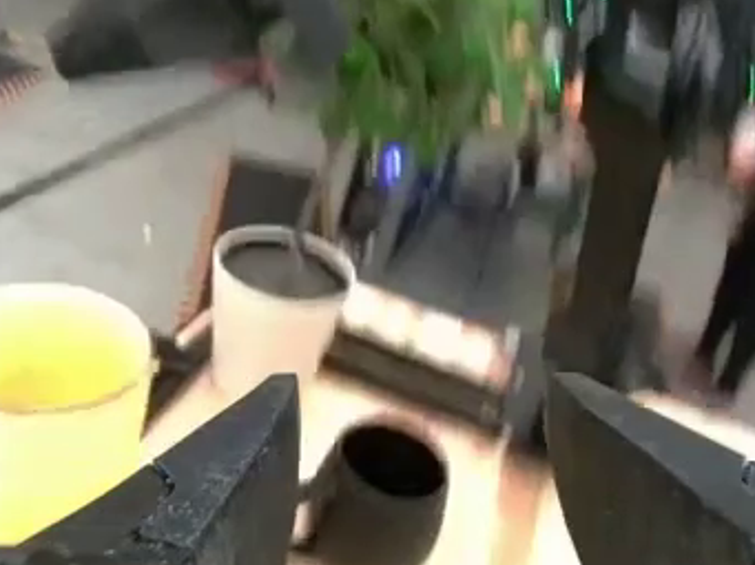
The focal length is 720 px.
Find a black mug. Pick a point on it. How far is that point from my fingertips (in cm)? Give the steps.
Where the fingertips would meet: at (425, 407), depth ≈ 11.0 cm
Black mug: at (375, 495), depth ≈ 50.4 cm
Forward = object depth − fingertip depth = 50.4 − 11.0 = 39.4 cm
Right of the fingertips ≈ 0.1 cm
Down from the fingertips ≈ 13.1 cm
Distance = √(forward² + right² + down²) = √(39.4² + 0.1² + 13.1²) = 41.5 cm
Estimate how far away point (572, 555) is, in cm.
65.5
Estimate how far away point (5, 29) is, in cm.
392.2
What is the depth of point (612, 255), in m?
0.581
